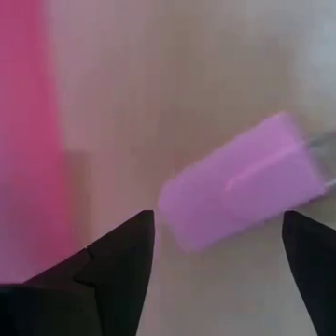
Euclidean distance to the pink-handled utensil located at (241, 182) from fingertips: 17 mm
